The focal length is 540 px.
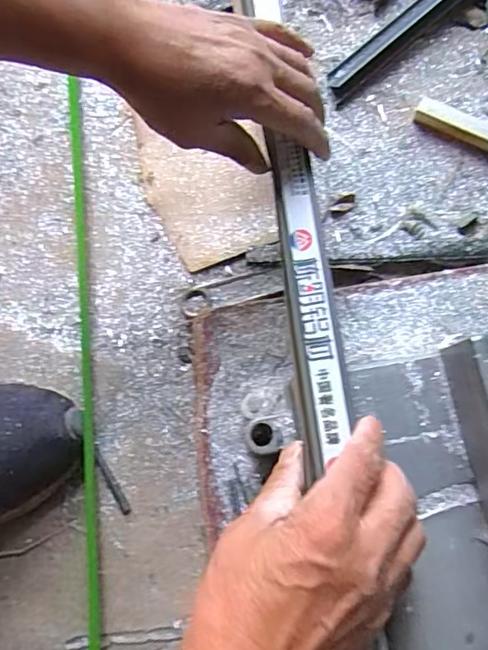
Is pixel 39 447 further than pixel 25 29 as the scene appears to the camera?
Yes

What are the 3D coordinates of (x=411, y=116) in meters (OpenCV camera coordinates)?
(0.172, -0.214, 0.520)

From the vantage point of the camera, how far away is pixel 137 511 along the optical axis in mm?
475

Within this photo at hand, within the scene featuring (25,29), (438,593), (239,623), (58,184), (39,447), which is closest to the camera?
(239,623)

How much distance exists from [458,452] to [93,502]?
29.9cm

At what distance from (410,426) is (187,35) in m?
0.296

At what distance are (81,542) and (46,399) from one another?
120 millimetres

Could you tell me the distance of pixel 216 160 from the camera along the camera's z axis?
0.529 m

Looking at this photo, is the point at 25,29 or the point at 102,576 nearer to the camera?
the point at 25,29

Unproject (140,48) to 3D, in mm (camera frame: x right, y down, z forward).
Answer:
(-62, -169, 319)

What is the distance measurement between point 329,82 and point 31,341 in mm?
388

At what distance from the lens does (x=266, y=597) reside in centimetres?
25.9

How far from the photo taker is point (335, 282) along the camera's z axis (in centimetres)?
48.0

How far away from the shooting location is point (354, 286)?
471 mm

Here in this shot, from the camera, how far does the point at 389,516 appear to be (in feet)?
0.947

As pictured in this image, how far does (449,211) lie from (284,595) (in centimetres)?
38.1

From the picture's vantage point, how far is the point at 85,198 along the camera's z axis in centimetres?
54.8

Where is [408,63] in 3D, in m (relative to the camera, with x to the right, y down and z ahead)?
(0.177, -0.281, 0.539)

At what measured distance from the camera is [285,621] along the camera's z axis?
25.5 cm

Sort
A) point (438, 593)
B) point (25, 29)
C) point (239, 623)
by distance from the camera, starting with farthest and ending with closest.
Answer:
point (438, 593) → point (25, 29) → point (239, 623)

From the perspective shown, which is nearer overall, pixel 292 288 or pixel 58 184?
pixel 292 288

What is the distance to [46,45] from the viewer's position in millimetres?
303

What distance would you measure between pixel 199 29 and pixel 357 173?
238mm
